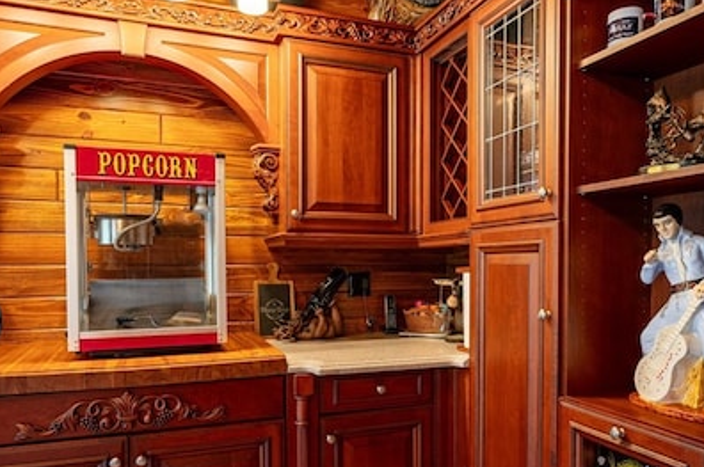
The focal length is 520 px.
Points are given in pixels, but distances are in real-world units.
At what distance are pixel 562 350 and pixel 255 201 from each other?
140 centimetres

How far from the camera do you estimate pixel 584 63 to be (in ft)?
4.65

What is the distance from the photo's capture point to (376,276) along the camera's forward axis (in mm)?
2417

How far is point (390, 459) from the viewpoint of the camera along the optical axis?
1808mm

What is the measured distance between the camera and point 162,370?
1.55 meters

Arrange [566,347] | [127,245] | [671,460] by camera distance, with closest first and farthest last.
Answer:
[671,460]
[566,347]
[127,245]

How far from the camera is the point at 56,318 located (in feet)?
6.62

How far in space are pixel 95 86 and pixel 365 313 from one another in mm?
1478

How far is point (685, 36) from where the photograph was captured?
4.15 feet

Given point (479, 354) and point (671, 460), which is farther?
point (479, 354)

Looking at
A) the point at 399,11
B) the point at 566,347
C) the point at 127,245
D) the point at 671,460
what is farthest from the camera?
the point at 399,11

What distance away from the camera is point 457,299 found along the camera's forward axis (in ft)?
7.24

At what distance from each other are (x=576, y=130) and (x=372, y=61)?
0.95 meters

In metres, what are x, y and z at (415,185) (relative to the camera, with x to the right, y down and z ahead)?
(0.26, -0.20, 2.14)

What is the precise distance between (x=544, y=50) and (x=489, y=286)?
0.74m

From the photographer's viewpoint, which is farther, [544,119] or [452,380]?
[452,380]

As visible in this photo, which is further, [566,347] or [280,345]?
[280,345]

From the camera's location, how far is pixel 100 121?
2.08 metres

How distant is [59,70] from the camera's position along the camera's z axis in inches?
76.4

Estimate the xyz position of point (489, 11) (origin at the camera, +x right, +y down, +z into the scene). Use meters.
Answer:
(0.46, -0.74, 1.74)

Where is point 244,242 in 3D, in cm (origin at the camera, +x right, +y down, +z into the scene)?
(-47, 4, 225)

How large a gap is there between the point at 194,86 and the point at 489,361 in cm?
161

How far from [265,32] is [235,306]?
3.66ft
